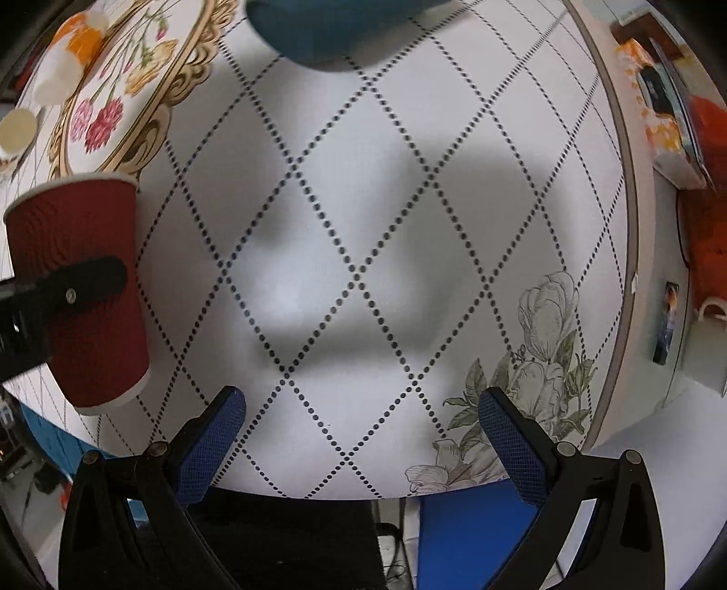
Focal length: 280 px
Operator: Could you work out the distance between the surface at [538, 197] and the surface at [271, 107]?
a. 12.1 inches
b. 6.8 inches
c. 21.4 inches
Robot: b
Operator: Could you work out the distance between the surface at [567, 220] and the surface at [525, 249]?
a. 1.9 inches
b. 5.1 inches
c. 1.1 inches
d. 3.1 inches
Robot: a
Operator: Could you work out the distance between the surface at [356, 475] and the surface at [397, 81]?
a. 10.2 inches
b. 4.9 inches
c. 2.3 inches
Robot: a
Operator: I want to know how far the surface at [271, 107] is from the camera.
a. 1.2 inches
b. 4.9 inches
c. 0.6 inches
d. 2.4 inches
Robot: b
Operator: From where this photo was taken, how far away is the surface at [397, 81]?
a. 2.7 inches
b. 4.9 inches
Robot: b
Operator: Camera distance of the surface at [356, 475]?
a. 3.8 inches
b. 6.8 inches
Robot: b
